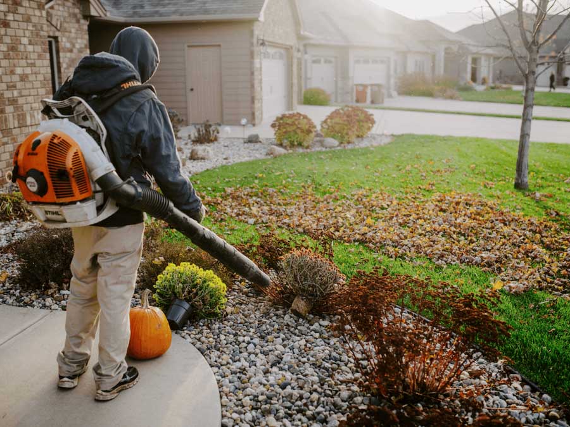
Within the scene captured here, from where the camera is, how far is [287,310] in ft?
14.6

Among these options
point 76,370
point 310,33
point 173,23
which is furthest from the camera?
point 310,33

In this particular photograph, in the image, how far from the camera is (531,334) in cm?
425

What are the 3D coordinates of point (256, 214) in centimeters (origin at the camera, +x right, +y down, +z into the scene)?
(-40, 1, 751)

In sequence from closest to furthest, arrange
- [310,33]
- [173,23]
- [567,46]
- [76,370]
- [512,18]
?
[76,370], [567,46], [173,23], [310,33], [512,18]

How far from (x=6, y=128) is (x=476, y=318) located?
801cm

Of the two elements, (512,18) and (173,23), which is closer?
(173,23)

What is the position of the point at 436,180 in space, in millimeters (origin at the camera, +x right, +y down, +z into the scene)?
(2736, -597, 9668)

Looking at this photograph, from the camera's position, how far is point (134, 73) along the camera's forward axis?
2.86 meters

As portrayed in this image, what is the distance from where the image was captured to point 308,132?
13083mm

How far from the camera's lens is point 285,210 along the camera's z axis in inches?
303

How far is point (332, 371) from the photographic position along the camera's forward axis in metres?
3.60

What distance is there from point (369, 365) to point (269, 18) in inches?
684

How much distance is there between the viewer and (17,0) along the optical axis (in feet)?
27.9

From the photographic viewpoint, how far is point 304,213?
300 inches

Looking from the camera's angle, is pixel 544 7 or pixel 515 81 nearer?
pixel 544 7

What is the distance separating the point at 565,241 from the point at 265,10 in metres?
13.9

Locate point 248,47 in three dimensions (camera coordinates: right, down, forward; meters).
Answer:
(-1.17, -5.33, 17.01)

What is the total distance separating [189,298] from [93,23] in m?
15.2

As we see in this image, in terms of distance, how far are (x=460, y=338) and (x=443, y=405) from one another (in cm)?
42

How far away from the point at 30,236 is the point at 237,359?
298 centimetres

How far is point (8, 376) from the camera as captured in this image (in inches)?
131

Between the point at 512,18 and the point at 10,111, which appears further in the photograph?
the point at 512,18
